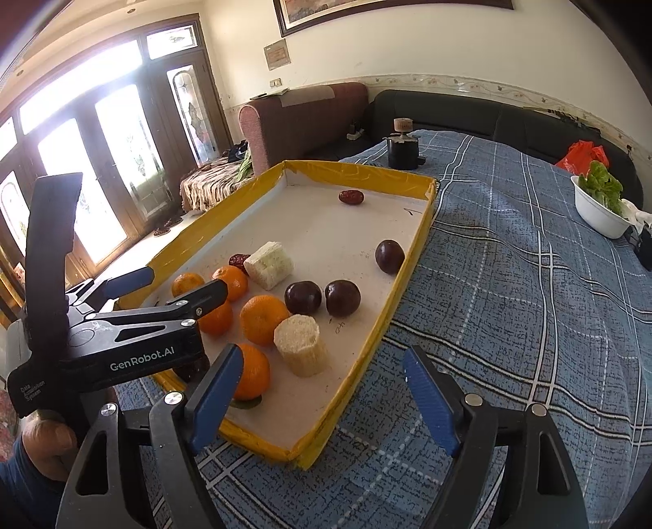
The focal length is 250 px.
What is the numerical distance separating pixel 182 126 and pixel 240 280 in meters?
3.107

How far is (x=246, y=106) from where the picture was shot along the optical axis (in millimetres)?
1013

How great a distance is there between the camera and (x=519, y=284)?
179 millimetres

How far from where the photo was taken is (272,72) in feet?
5.893

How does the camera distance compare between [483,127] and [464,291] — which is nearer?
[464,291]

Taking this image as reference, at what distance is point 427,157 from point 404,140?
2.98 inches

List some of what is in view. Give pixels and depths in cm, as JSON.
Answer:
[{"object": "orange", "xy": [253, 377], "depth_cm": 13.8}]

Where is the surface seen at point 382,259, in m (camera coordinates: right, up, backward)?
(0.052, 0.018, -0.211)

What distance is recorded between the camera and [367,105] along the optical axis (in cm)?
150.4

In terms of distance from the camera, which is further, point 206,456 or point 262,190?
point 262,190

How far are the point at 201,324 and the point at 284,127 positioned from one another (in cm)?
129.6

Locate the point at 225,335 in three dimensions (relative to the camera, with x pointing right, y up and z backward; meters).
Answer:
(-0.079, -0.044, -0.191)

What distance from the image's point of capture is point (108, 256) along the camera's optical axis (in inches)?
81.34

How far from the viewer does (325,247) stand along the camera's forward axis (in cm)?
25.5

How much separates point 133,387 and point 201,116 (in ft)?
10.877

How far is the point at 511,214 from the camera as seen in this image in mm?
248

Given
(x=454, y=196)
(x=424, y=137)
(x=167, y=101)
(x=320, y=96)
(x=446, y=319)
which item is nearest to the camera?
(x=446, y=319)

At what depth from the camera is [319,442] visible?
11.0 cm
